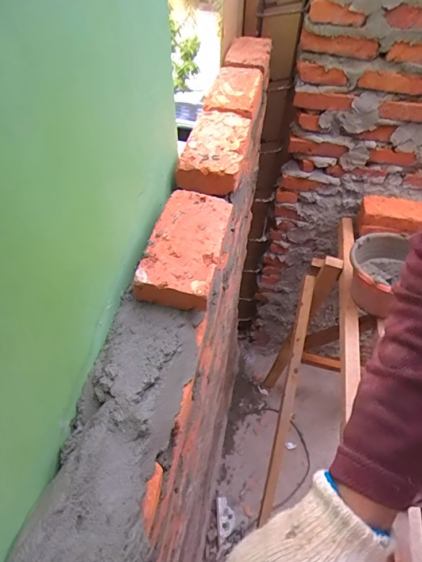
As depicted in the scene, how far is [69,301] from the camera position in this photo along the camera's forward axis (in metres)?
0.680

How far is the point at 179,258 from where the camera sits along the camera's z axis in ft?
1.629

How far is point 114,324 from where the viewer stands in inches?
18.98

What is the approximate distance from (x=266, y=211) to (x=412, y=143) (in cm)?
55.5

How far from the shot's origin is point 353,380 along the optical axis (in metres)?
0.950

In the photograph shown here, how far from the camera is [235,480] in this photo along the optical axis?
1.872 meters

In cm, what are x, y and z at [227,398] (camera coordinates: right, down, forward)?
(9.5, 65.9, 207.5)

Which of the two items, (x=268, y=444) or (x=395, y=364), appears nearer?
(x=395, y=364)

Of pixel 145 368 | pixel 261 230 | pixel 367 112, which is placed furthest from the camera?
pixel 261 230

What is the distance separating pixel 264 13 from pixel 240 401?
180.7cm

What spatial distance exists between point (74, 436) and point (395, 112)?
1.157 metres

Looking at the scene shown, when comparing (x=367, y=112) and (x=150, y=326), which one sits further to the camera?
(x=367, y=112)

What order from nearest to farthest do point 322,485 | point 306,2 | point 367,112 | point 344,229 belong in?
point 322,485
point 306,2
point 367,112
point 344,229

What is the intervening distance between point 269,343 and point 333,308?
52.1cm

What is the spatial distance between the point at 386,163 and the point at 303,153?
0.268m

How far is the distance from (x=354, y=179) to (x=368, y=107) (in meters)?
0.256

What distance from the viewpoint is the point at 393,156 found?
1174 millimetres

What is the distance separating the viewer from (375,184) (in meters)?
1.260

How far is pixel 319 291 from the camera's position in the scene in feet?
4.298

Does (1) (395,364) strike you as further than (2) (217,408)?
No

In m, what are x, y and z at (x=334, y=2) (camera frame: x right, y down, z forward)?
(0.300, -0.676, 0.897)

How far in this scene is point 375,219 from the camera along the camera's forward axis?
1.227 metres

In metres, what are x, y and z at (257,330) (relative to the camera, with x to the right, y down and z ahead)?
(0.270, 0.290, 2.163)
